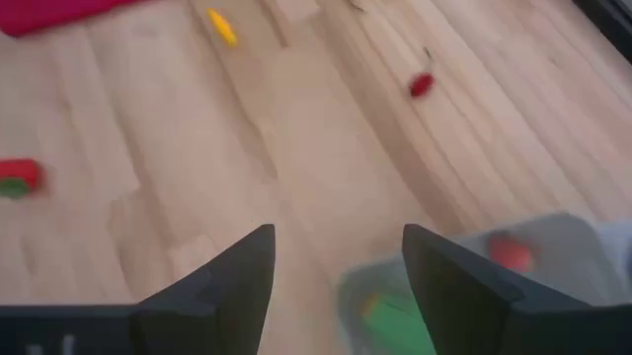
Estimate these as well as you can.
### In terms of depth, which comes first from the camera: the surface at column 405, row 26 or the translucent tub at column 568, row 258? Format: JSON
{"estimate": "translucent tub at column 568, row 258"}

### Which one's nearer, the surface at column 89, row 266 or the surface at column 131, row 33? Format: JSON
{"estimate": "surface at column 89, row 266"}

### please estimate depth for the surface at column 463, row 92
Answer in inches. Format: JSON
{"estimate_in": 13.6}

